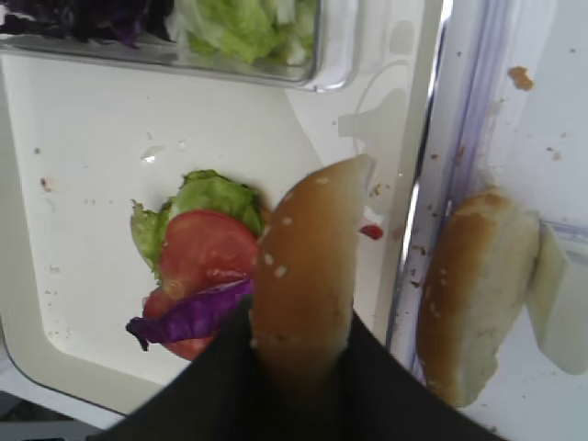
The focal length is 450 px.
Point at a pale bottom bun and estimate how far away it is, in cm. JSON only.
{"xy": [305, 280], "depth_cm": 8.8}
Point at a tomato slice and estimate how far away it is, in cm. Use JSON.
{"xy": [209, 252], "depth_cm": 21.8}
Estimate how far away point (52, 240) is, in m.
0.295
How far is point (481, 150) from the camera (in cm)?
19.9
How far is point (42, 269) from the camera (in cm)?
30.7
